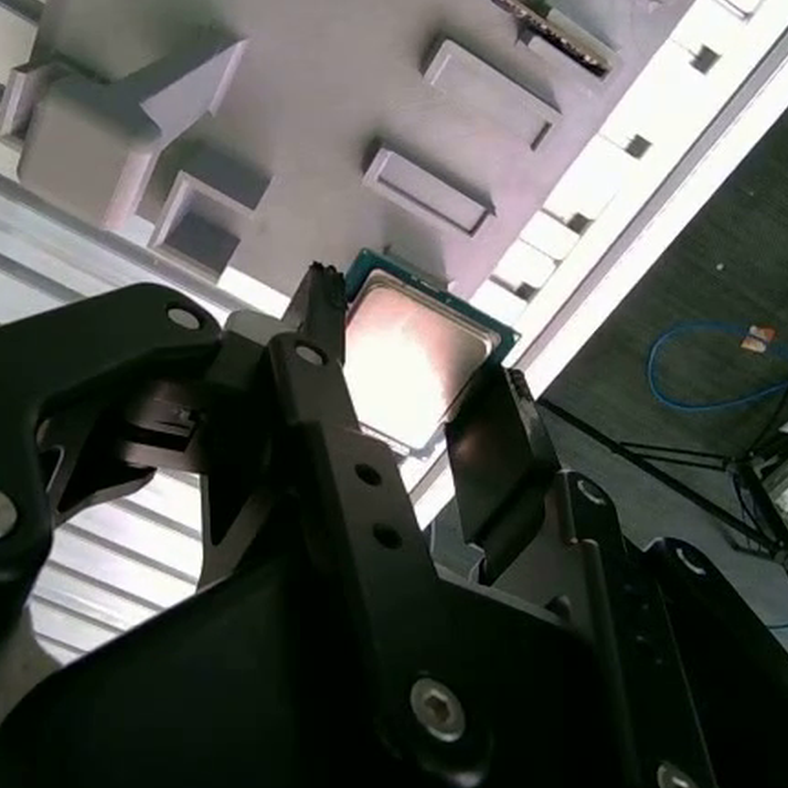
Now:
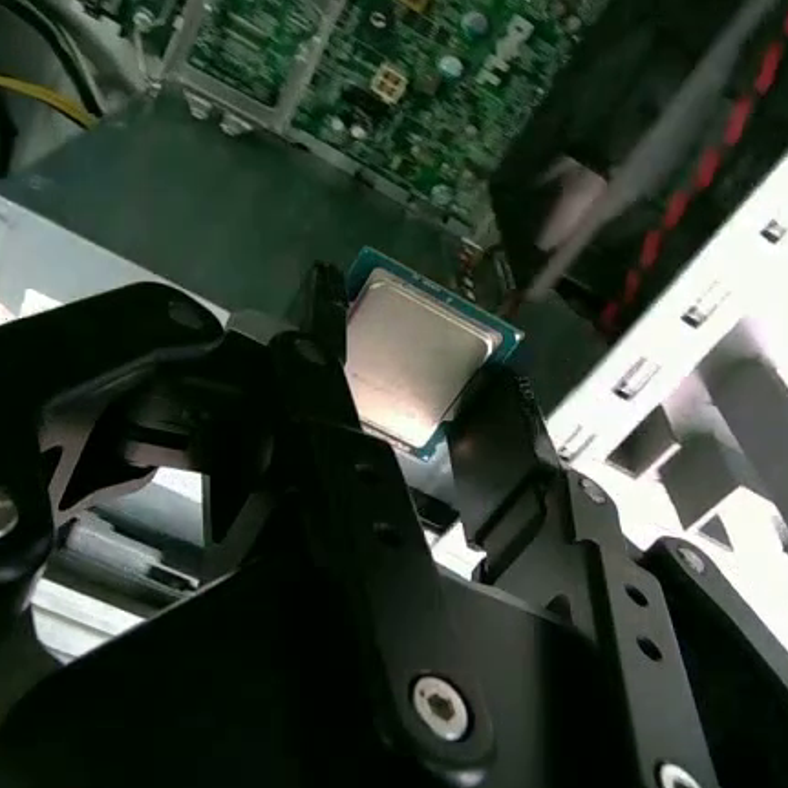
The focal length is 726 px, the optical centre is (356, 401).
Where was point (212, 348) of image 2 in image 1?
on the gripper
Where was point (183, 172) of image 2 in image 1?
out of view
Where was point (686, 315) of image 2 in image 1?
out of view
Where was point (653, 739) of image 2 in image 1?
on the gripper
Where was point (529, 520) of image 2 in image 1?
on the gripper
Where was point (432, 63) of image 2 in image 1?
out of view
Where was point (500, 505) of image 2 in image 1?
on the gripper
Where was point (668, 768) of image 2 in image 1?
on the gripper
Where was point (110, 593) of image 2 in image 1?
out of view
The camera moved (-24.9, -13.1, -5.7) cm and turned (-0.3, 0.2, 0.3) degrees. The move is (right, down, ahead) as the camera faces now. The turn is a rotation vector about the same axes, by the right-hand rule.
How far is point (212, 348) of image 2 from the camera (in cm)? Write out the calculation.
Same point in image 1: it moves with the camera, so can't triangulate
Estimated depth ≈ 10.7 cm
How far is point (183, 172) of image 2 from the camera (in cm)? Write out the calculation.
Same point in image 1: out of view, so can't triangulate
Estimated depth ≈ 22.5 cm
